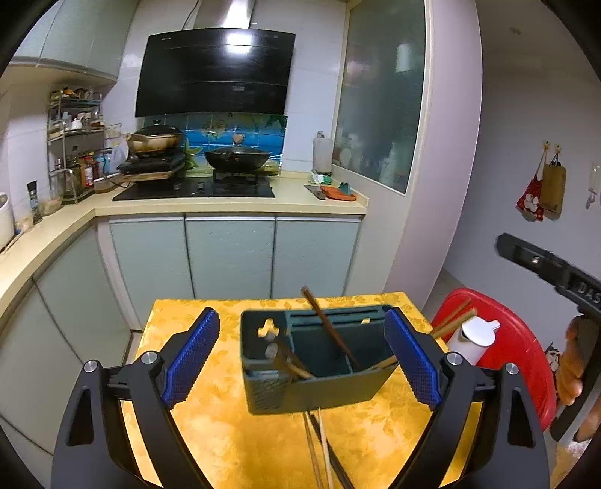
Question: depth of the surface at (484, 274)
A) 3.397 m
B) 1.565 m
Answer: B)

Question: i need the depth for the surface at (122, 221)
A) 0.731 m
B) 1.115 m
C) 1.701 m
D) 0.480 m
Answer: A)

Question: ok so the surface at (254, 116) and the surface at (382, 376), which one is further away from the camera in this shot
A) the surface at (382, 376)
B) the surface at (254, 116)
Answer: B)

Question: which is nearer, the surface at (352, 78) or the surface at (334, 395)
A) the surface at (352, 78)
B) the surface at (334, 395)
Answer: B)

